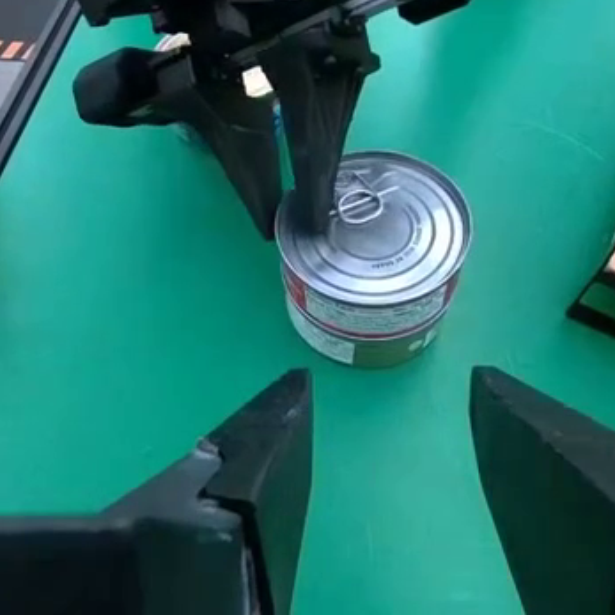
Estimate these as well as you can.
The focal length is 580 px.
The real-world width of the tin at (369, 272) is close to 0.081 meters.
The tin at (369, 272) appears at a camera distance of 0.240 meters.
